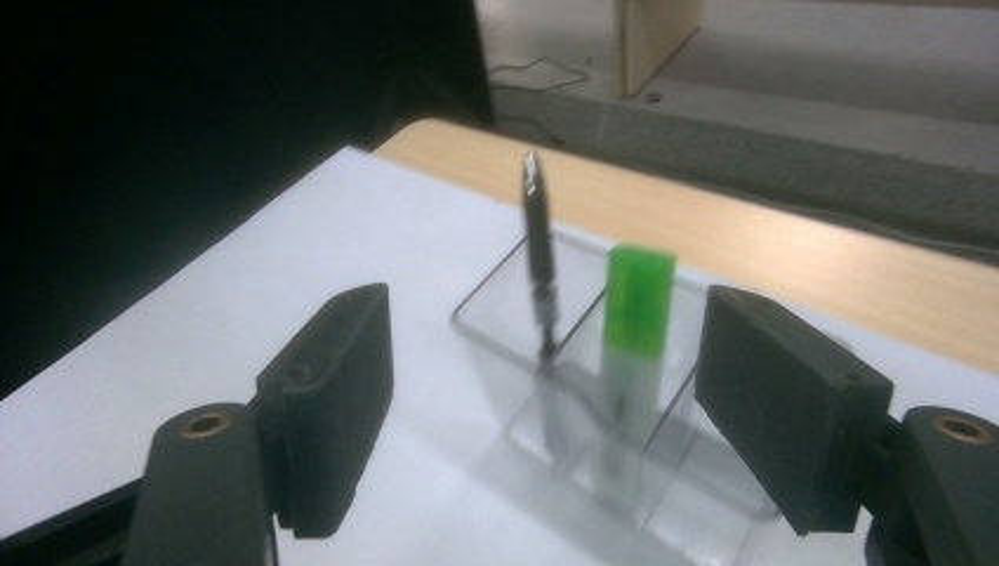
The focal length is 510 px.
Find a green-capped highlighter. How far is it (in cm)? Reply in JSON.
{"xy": [639, 267], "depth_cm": 18.9}
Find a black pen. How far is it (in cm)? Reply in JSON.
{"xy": [536, 201], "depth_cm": 21.2}
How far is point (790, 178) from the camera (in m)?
1.346
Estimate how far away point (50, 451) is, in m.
0.323
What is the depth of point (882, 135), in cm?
136.4
